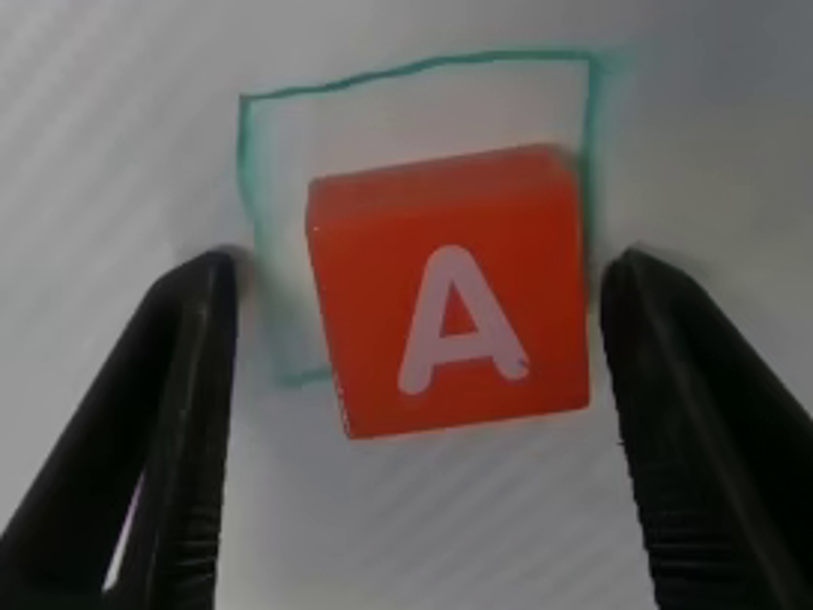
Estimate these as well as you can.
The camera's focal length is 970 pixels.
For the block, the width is 2.9 cm.
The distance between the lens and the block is 10.8 cm.
